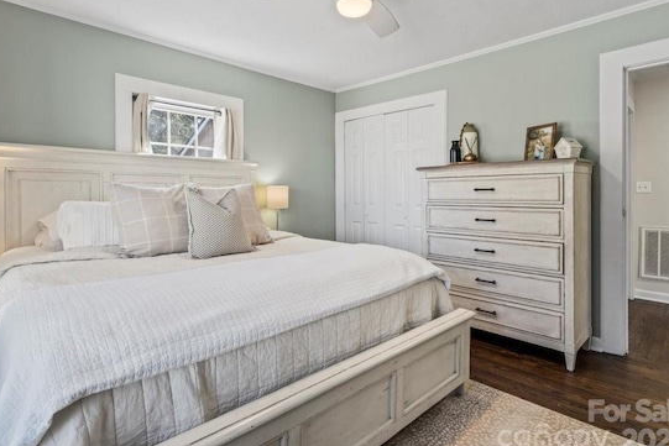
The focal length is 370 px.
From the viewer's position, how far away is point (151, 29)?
2.75 meters

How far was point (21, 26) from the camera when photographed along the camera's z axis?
236 cm

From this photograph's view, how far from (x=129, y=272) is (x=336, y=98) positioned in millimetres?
3573

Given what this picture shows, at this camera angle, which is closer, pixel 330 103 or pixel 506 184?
pixel 506 184

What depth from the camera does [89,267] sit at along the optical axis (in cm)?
166

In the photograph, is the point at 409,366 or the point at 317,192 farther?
the point at 317,192

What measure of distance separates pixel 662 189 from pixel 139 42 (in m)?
5.23

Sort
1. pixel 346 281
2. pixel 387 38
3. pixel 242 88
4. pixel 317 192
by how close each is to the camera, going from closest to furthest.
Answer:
pixel 346 281
pixel 387 38
pixel 242 88
pixel 317 192

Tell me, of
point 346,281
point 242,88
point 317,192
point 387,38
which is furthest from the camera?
point 317,192

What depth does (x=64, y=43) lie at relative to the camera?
8.32 feet

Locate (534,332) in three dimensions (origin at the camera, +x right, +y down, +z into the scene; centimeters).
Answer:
(139, 76, 268)

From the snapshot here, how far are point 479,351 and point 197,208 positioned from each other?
2.25 m

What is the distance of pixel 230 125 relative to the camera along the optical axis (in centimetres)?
347

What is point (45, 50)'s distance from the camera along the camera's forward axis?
2456mm

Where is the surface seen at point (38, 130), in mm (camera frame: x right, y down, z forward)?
(-2044, -642, 2466)

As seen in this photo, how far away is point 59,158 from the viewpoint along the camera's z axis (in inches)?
97.9

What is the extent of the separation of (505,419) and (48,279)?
2191 mm

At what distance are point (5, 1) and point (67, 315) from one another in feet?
8.36

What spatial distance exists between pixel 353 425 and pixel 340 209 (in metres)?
3.25

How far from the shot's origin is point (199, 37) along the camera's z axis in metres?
2.92

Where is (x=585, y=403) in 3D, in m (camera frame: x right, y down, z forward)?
(1.37, 0.99, 2.14)

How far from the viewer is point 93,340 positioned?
0.95 metres
